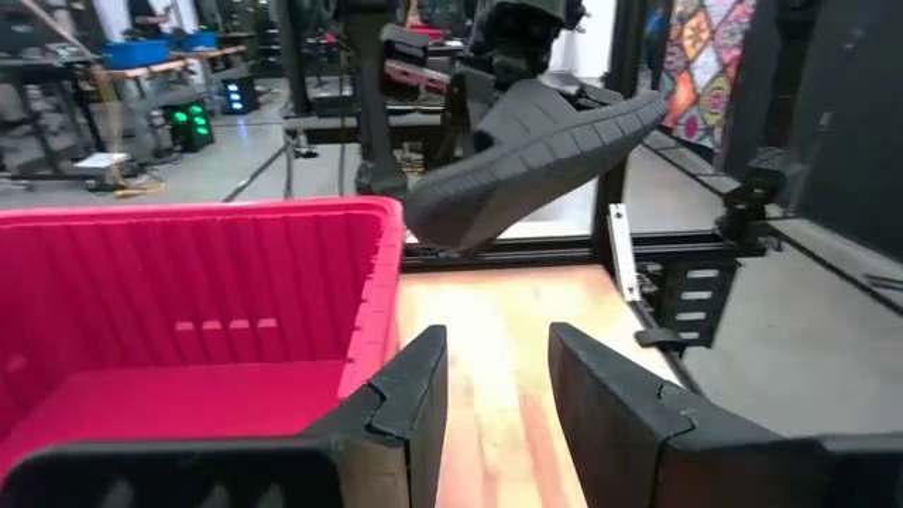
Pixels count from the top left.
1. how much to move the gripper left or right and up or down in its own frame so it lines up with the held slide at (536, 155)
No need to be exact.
Go 4 centimetres right and 2 centimetres up.
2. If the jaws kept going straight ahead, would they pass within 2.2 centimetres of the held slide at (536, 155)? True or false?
false
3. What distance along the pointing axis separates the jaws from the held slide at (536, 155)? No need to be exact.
Around 18 centimetres forward.
